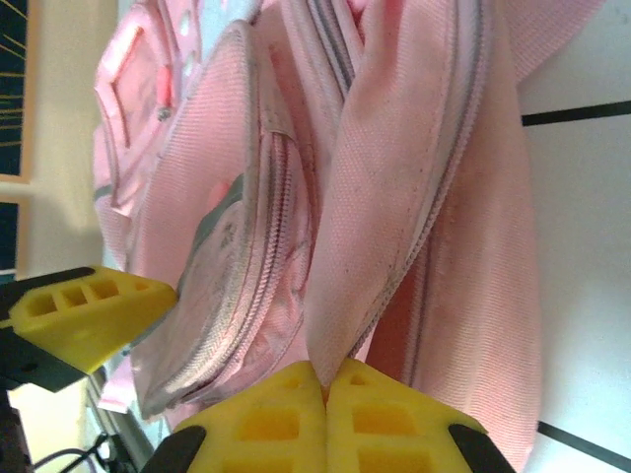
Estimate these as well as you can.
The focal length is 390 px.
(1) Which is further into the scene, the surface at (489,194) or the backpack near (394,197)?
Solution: The surface at (489,194).
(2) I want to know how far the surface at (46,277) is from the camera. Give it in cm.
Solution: 17.0 cm.
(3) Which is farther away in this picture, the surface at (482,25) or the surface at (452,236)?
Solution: The surface at (452,236).
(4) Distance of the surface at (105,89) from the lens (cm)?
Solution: 35.4 cm.
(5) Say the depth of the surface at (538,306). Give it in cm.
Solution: 12.6 cm.
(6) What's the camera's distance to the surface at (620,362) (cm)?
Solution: 10.9 cm.
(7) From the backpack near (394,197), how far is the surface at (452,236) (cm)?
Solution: 3.7 cm.
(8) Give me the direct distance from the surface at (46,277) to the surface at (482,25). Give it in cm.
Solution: 19.0 cm.
